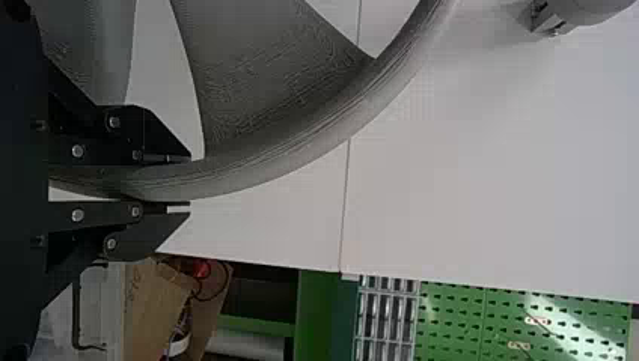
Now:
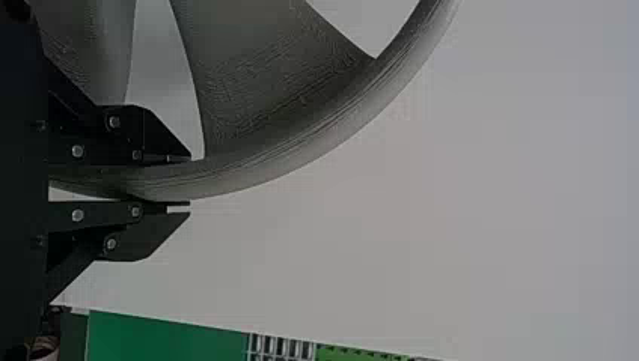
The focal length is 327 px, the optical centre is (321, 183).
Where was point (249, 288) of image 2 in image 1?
[523, 249]
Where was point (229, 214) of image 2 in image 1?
[504, 181]
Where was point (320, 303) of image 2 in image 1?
[594, 260]
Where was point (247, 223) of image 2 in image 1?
[522, 189]
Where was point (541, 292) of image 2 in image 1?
out of view
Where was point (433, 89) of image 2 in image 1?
out of view
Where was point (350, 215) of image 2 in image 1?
[623, 178]
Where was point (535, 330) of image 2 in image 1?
out of view
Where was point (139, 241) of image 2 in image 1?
on the gripper
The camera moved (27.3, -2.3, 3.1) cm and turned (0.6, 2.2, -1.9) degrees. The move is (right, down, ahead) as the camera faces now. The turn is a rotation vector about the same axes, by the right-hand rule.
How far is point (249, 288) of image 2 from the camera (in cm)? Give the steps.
In image 1: (523, 249)
Lens distortion: small
With the camera's turn undone = (523, 249) rotated by (-0.6, -2.2, 1.9) degrees = (504, 257)
Parallax in x = 504 - 249 = 255 px
Pixels from centre = 504 - 321 = 183 px
Depth = (focal length * move right - pixels from centre * move ahead) / parallax = (327 * 27.3 - 183 * 3.1) / 255 = (8927.1 - 567.3) / 255 = 8359.8 / 255 = 32.8 cm
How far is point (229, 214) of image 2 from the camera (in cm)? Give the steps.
In image 1: (504, 181)
Lens distortion: small
With the camera's turn undone = (504, 181) rotated by (-0.6, -2.2, 1.9) degrees = (488, 190)
Parallax in x = 488 - 229 = 259 px
Pixels from centre = 488 - 321 = 167 px
Depth = (focal length * move right - pixels from centre * move ahead) / parallax = (327 * 27.3 - 167 * 3.1) / 259 = (8927.1 - 517.7) / 259 = 8409.4 / 259 = 32.5 cm
